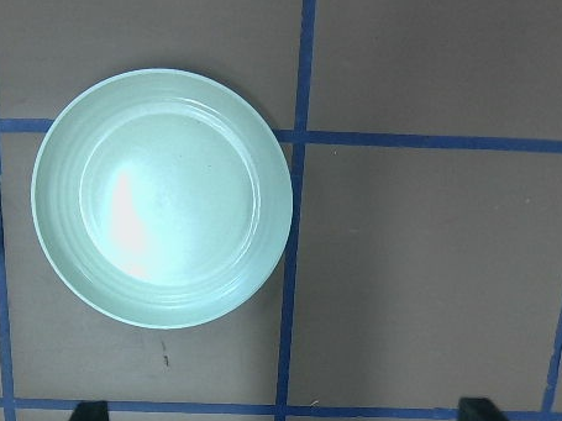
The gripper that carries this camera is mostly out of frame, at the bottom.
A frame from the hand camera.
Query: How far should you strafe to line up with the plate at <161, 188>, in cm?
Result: 8.1 to the left
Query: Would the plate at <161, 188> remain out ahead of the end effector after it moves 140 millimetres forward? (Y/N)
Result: Y
